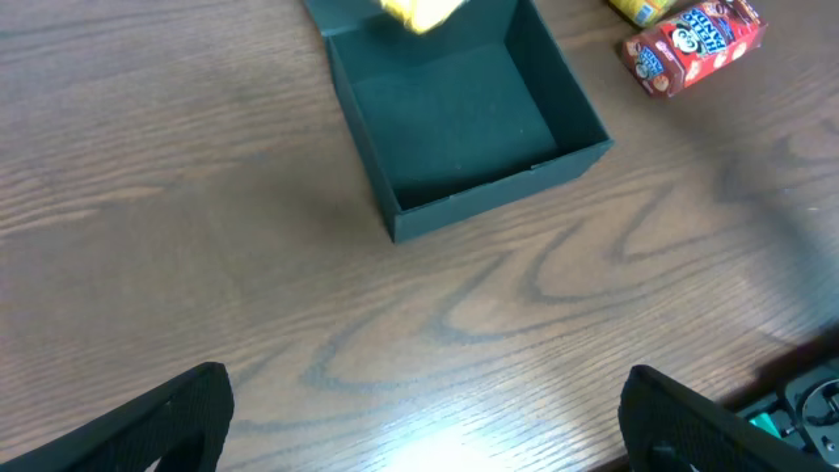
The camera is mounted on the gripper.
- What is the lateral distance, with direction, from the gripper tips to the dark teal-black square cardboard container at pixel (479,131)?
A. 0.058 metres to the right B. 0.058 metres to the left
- A. 0.058 metres to the right
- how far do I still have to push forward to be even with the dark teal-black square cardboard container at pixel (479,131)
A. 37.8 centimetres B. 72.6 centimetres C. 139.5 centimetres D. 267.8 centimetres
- A. 37.8 centimetres
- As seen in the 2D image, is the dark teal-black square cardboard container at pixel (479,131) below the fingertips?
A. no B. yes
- A. no
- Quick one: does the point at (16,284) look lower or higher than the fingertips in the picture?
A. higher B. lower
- A. higher
